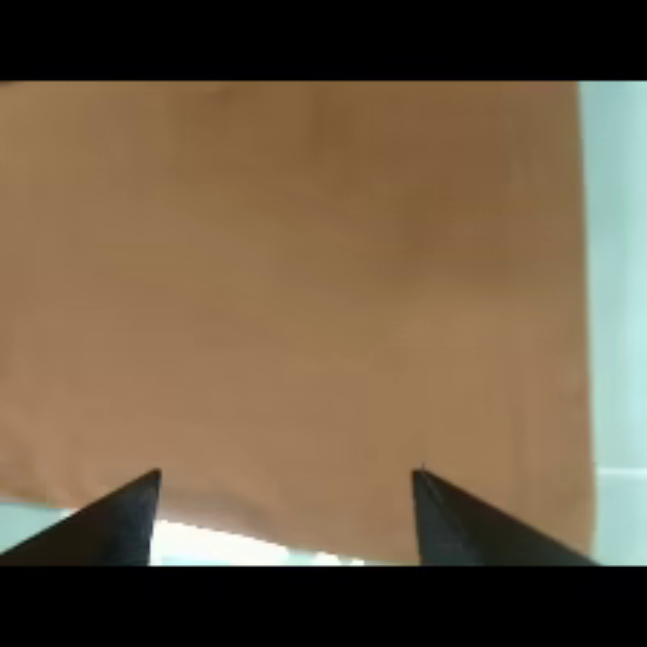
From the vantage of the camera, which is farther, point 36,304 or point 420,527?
point 36,304

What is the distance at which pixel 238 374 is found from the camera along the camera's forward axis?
27.5cm

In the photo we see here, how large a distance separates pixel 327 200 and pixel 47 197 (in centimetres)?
13.9

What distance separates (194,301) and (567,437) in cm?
14.9

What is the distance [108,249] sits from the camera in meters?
0.288

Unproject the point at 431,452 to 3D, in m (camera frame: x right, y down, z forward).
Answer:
(0.055, 0.034, 0.240)

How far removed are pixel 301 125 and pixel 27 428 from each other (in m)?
0.238

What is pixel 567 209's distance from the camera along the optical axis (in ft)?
0.620

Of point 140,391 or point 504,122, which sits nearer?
point 504,122

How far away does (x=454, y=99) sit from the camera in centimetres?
19.4

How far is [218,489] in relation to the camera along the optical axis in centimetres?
30.8

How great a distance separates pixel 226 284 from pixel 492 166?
11.0cm

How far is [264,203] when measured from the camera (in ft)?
0.784

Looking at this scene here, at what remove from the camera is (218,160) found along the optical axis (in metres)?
0.243

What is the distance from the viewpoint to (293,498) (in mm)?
285

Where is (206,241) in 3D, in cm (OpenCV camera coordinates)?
(-2.9, -4.6, 25.8)

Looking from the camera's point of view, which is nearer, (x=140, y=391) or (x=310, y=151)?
(x=310, y=151)

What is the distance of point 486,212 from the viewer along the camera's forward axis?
0.657 ft

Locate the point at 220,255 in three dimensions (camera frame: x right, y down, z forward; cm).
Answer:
(-2.3, -4.0, 25.7)

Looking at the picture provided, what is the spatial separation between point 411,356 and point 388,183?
0.059 meters

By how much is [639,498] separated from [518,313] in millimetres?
70
